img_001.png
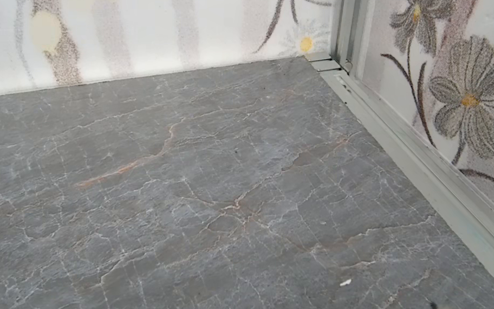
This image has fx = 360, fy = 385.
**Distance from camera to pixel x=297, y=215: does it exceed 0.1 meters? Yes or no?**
yes

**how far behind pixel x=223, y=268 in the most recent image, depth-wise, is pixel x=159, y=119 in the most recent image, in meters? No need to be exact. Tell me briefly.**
0.13 meters behind.

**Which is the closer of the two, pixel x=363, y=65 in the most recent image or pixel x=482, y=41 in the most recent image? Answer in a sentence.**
Pixel x=482, y=41 in the most recent image is nearer the lens.

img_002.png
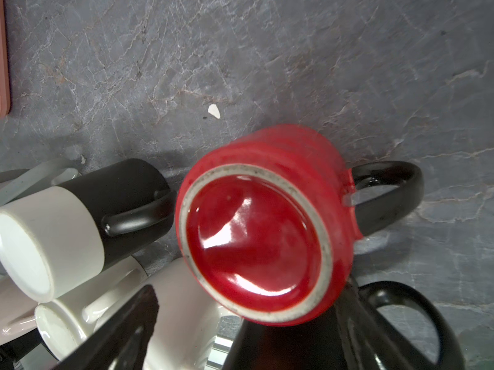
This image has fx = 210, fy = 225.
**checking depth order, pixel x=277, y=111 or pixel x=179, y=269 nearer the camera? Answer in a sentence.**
Pixel x=277, y=111 sits closer.

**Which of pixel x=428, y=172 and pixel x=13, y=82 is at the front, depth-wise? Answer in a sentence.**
Pixel x=428, y=172 is closer to the camera.

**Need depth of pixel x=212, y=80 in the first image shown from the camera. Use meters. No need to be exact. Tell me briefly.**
Somewhere near 0.44 meters.

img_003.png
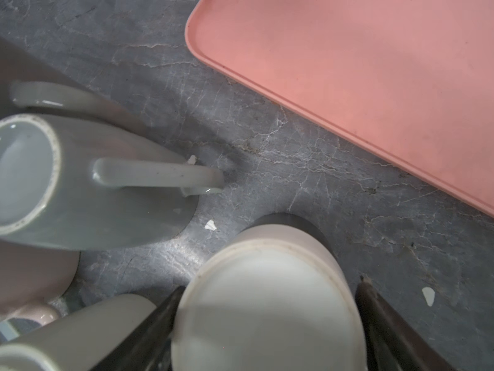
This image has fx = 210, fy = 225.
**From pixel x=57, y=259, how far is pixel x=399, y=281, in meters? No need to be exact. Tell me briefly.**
0.28 meters or so.

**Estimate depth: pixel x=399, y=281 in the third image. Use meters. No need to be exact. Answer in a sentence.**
It's roughly 0.15 meters from the lens.

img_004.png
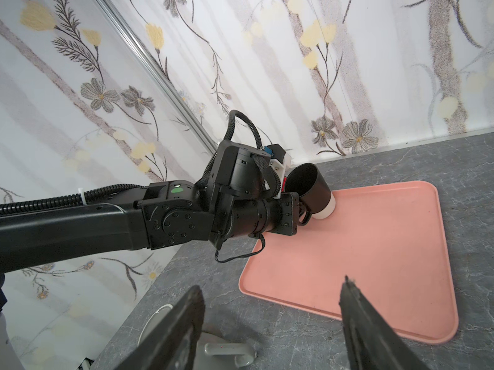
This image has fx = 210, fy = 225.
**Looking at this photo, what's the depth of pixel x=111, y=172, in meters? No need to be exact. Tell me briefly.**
0.73 meters, roughly.

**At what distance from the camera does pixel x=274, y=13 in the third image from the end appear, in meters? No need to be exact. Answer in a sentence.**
It's about 0.14 meters away.

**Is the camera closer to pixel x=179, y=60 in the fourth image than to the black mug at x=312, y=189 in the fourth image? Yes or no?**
no

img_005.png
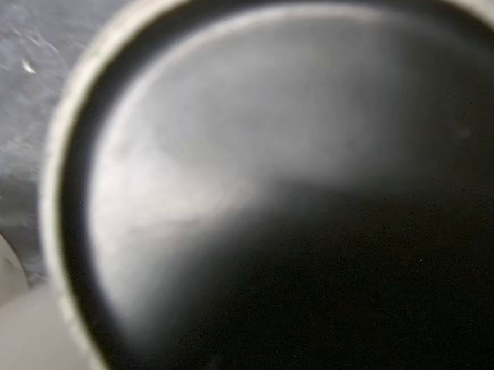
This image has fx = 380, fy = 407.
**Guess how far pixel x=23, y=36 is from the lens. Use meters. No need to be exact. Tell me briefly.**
Looks like 0.17 meters.

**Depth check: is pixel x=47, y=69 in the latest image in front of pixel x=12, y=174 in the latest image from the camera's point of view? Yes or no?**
yes

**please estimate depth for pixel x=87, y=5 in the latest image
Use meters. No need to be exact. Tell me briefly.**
Maybe 0.16 meters.

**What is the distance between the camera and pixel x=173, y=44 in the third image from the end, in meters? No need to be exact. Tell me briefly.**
Roughly 0.23 meters.

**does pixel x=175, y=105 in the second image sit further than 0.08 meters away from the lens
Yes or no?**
yes

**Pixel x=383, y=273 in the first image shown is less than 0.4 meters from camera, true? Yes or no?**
yes

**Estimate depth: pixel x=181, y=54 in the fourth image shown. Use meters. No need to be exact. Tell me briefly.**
Looks like 0.73 meters.

